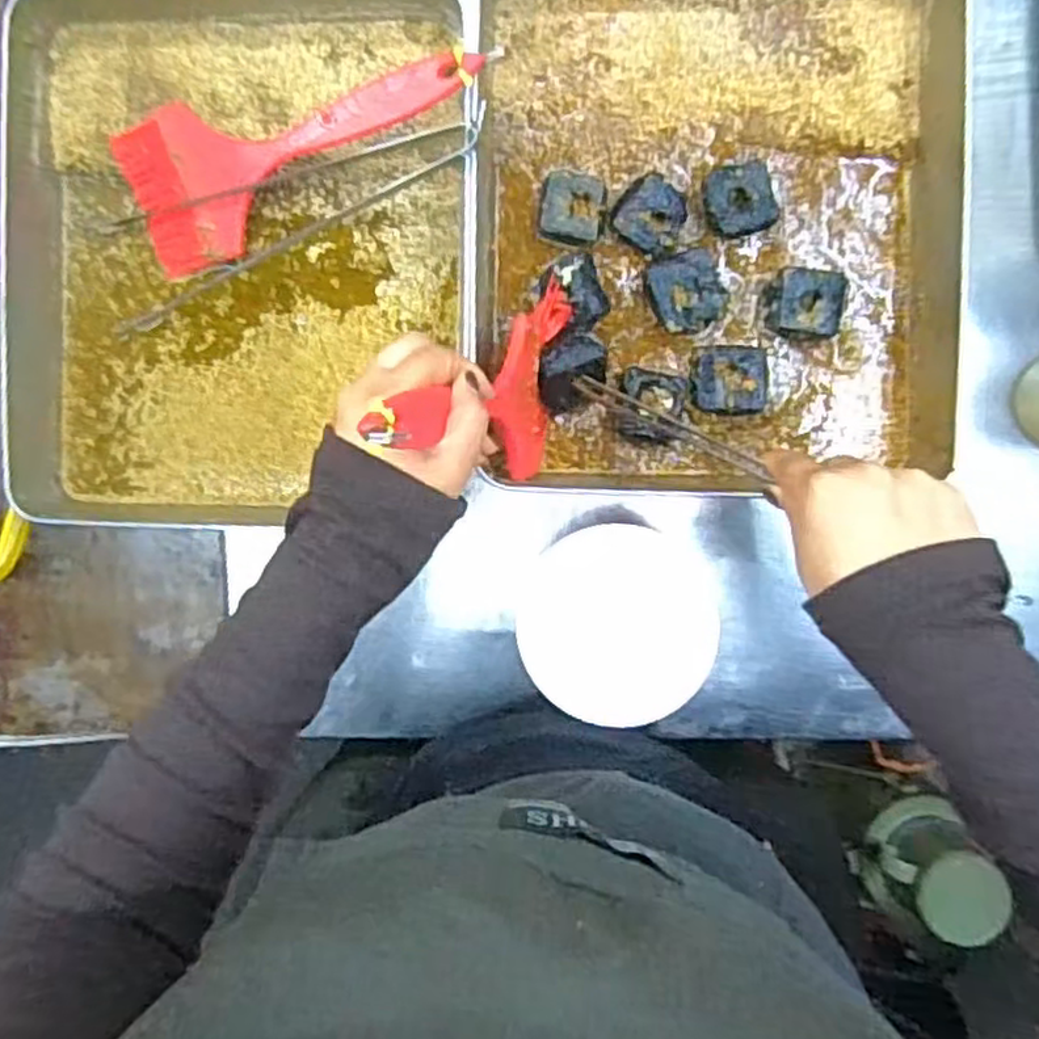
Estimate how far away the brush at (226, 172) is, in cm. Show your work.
Opposite edges: (138, 210), (485, 61)
True size across the view ≈ 23.7 cm
Apparent size = √((485 - 138)² + (210 - 61)²) = 378 px
Focal length ≈ 880 px
Distance from the camera = focal length × true size / apparent size = 880 × 23.7 / 378 = 55.2 cm
